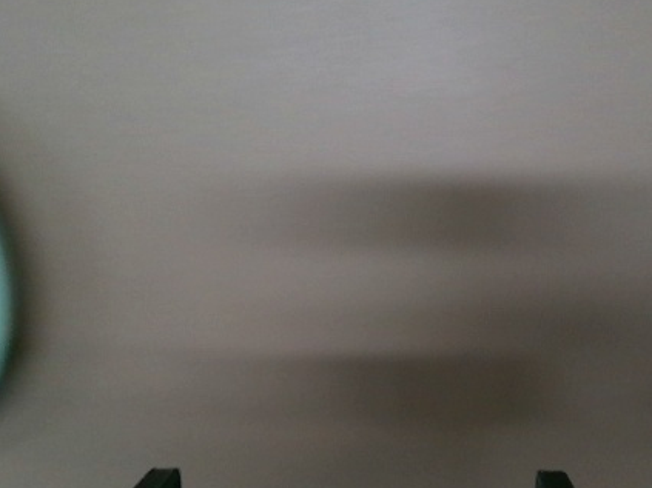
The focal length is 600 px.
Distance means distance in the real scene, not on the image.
* **distance from the spot at pixel (398, 390) to the spot at pixel (201, 248):** 11 cm
* **distance from the spot at pixel (59, 99) to the spot at pixel (71, 267):** 7 cm
* **distance from the spot at pixel (634, 219) to the spot at pixel (231, 188):** 17 cm
* **camera depth of the spot at pixel (231, 188):** 27 cm
* **the spot at pixel (398, 390) camera range:** 27 cm
